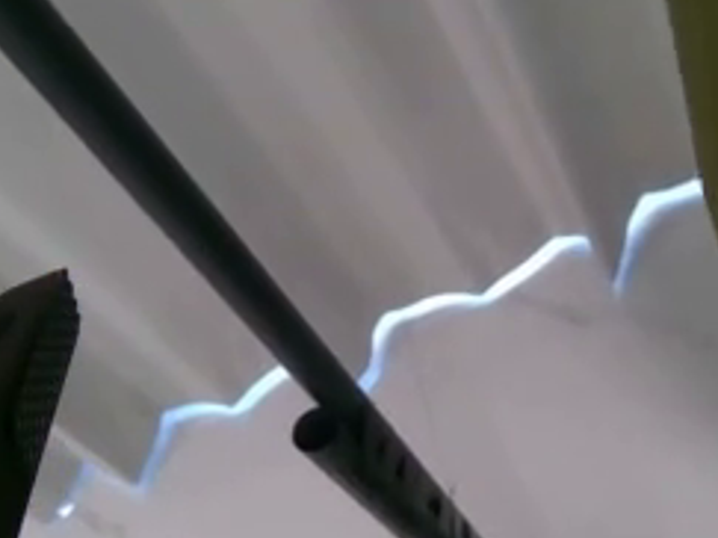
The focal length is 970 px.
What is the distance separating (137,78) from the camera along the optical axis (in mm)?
1060

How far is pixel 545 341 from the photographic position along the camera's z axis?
1.30m

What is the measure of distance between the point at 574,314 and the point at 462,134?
305 mm

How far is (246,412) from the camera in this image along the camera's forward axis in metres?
1.46

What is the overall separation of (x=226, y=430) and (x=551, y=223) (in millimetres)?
577

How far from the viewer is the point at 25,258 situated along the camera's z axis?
1.21m

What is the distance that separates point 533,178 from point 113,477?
30.82 inches

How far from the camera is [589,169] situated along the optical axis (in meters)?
1.24

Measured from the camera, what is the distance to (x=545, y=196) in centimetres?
127.8

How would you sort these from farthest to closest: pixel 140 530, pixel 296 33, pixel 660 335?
pixel 140 530, pixel 660 335, pixel 296 33

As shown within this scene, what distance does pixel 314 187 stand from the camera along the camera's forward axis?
1225 mm

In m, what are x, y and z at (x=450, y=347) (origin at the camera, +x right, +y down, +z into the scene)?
(0.132, 0.113, 1.369)

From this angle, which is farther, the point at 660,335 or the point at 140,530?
the point at 140,530

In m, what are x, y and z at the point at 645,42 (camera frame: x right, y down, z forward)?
(0.336, -0.264, 1.135)

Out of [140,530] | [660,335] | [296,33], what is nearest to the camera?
[296,33]

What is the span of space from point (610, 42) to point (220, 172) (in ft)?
1.59

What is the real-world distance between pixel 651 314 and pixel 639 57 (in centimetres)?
33.3

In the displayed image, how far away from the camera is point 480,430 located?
1265 mm

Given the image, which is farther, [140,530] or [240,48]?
[140,530]

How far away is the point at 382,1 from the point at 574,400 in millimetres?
552

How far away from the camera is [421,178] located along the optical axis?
124.0 centimetres

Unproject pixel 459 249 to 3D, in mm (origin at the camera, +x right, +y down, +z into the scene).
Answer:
(140, -26, 1336)
